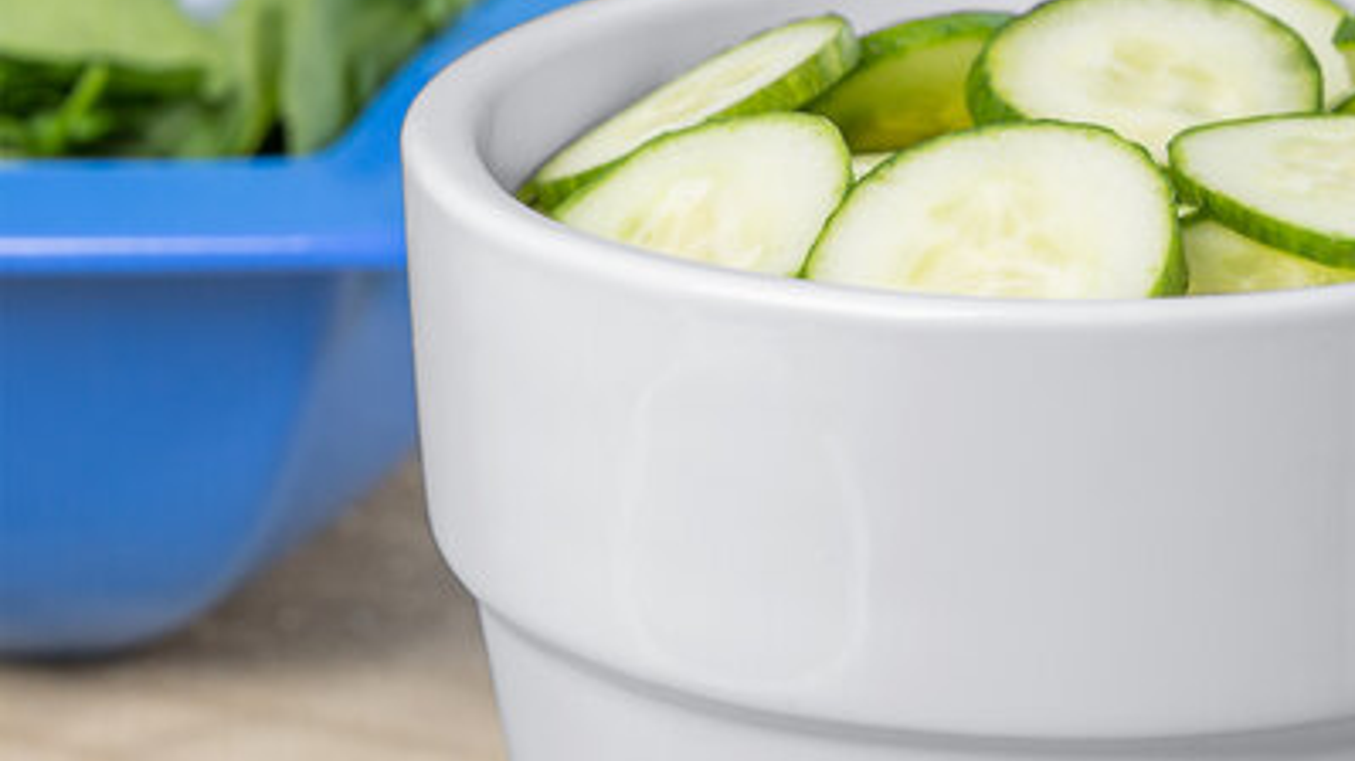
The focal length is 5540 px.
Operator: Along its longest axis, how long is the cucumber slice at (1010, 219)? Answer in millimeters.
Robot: Approximately 40 millimeters
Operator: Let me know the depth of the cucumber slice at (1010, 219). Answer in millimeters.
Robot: Approximately 638 millimeters
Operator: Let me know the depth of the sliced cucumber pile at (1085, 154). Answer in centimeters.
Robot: Approximately 64 centimeters
